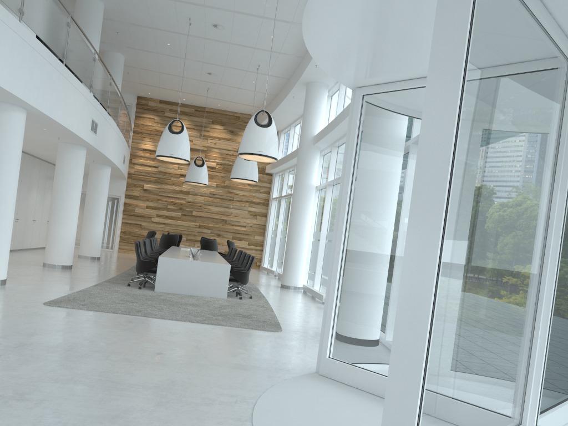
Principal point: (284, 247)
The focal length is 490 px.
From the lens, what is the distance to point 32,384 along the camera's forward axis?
12.9ft

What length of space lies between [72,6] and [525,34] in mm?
13511

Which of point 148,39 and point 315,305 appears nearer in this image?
point 315,305

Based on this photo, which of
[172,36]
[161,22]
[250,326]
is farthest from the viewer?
[172,36]

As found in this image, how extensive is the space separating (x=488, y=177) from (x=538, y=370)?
837mm

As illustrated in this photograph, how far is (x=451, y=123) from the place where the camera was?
2.25m

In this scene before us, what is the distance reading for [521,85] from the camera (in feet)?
6.90

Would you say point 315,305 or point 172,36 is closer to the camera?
point 315,305

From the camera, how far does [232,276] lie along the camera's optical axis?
35.0 ft

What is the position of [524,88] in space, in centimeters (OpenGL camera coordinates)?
(102, 68, -210)

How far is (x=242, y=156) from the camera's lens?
34.7ft

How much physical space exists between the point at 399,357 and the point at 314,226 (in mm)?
13157

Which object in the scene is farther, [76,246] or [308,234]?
[76,246]

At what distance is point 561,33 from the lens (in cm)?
204

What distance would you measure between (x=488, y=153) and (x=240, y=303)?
822 centimetres

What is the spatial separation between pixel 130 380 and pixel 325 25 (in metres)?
3.40

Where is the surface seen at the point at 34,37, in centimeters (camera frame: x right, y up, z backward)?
(-407, 342, -802)

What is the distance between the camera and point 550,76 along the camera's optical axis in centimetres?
205

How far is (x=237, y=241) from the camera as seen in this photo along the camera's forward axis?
21.6m

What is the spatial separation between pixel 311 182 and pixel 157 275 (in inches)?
239

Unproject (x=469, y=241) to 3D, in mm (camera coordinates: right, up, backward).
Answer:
(823, 27, -2182)

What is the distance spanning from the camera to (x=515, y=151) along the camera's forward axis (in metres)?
2.10

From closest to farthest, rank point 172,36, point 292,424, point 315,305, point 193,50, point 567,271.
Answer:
1. point 567,271
2. point 292,424
3. point 315,305
4. point 172,36
5. point 193,50
